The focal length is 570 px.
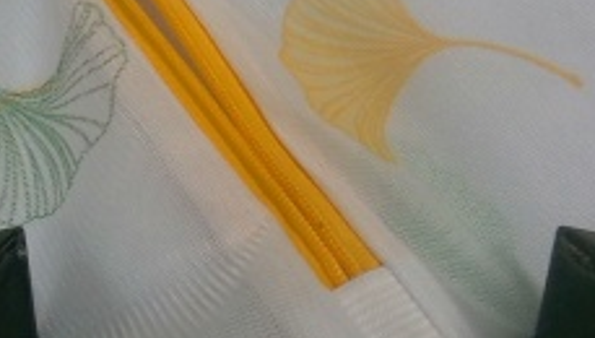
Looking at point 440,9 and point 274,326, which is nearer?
point 274,326

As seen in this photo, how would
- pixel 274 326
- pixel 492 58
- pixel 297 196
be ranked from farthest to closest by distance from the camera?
pixel 492 58, pixel 297 196, pixel 274 326

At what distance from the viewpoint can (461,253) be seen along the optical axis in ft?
0.35

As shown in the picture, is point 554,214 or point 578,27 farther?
point 578,27

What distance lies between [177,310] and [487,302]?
0.163 ft

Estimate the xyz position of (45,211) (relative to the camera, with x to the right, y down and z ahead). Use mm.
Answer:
(-48, 8, 103)

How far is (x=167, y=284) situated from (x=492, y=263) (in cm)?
5.6

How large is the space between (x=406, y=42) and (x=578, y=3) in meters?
0.04

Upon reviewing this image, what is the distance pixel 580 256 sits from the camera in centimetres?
7.9

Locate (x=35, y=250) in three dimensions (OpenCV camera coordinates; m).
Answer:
(-0.048, 0.015, 0.098)

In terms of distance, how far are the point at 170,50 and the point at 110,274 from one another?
0.175 feet

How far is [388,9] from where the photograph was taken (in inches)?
5.24

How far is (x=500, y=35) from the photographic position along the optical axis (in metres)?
0.13

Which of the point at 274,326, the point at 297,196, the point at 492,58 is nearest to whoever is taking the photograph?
the point at 274,326

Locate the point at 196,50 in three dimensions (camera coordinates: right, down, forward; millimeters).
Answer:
(-22, -25, 122)

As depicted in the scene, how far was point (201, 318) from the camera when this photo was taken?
8.2 centimetres

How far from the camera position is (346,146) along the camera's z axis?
11.5 cm

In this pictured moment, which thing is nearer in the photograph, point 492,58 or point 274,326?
point 274,326

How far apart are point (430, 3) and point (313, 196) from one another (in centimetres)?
5.7

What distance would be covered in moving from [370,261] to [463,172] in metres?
0.03

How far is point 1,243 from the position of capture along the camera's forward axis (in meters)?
0.07

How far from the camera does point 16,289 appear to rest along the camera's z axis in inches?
2.90

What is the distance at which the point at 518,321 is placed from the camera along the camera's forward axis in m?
0.09
